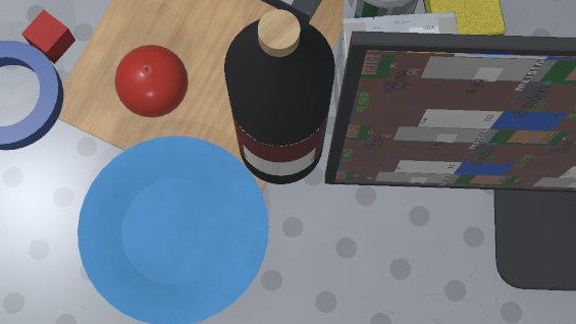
camera depth of the bottle at pixel column 279, row 95 (centimetres):
67
3D distance between the plate at pixel column 172, row 230 and the bottle at pixel column 279, row 95 (centimetres):
28
estimated 3D distance, the spot at pixel column 541, row 303 to the spot at pixel column 399, row 252 (centimetres):
15
the plate at pixel column 172, row 230 depth value (centimetres):
90
estimated depth of the block at pixel column 49, row 36 (centimetres):
92
point-to-point distance the spot at pixel column 230, row 285–the block at pixel column 49, row 36 (centimetres):
32
straight-line distance the spot at pixel column 259, row 222 to the spot at pixel column 446, row 317 (centimetres):
21
